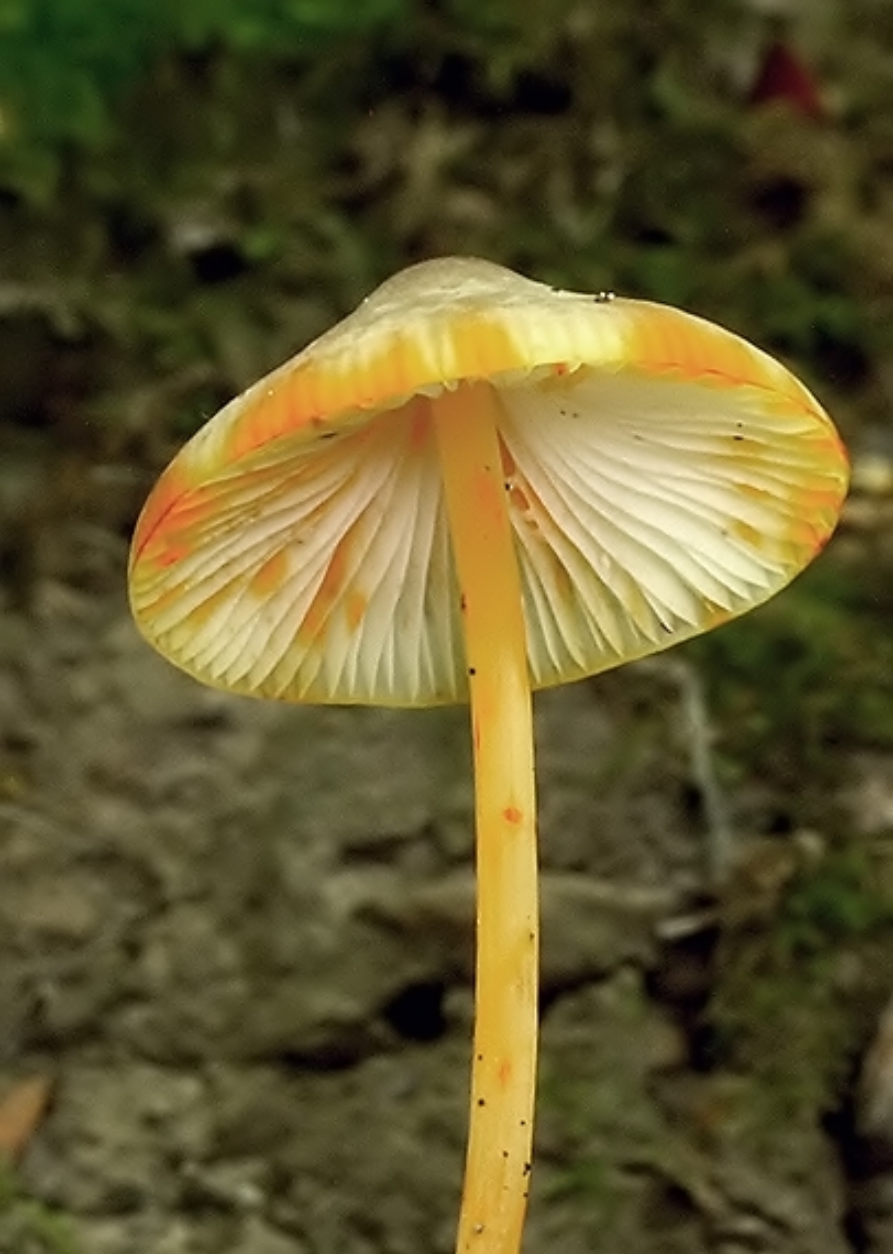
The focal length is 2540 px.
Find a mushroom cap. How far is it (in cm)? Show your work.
Location: (586, 496)
Edge pixels: (130, 562), (830, 423)
Apparent span = √((830 − 130)² + (562 − 423)²) = 714 px
Real span ≈ 2.2 cm
Depth = focal length × real span ÷ apparent span = 2540 × 2.2 ÷ 714 = 7.8 cm
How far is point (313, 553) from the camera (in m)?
0.08
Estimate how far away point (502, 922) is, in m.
0.07
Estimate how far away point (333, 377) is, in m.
0.06
